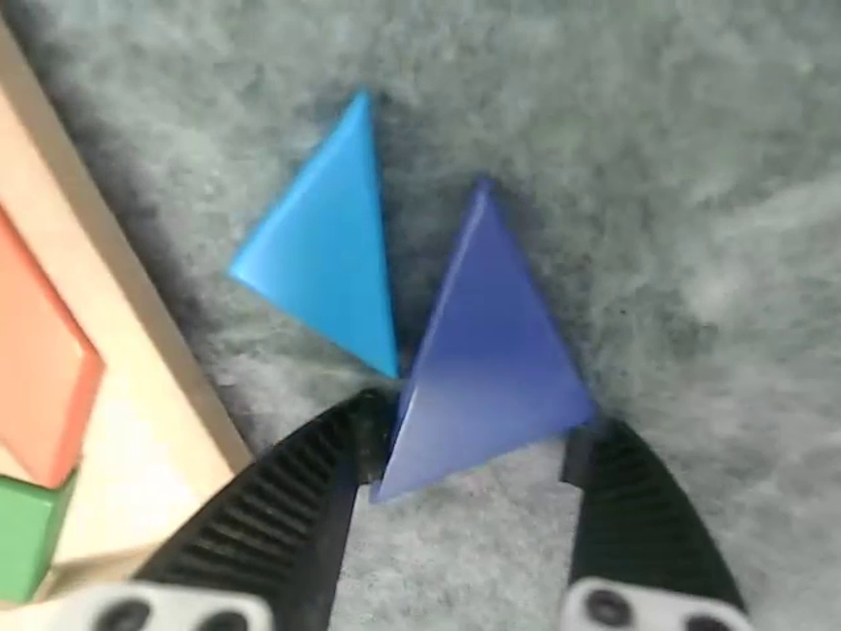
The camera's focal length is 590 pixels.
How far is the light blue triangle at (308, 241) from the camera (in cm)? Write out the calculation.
Physical span: about 2.3 cm
Edge pixels: (240, 248), (383, 234)
Span in pixels = sqrt((383 - 240)^2 + (248 - 234)^2) = 144 px
Distance = focal length * physical span / span in pixels = 590 * 2.3 / 144 = 9.4 cm
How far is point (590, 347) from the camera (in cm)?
10.9
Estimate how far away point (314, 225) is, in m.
0.092
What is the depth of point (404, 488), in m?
0.113
